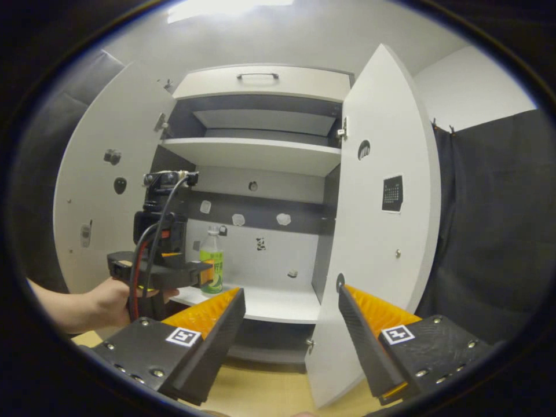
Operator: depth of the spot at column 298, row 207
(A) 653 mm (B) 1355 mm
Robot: A
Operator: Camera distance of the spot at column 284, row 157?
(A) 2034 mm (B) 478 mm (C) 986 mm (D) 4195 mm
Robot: B
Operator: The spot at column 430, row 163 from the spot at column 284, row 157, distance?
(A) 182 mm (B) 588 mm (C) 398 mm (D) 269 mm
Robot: C
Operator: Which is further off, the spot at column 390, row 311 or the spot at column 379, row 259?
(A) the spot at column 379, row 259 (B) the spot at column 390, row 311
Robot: A
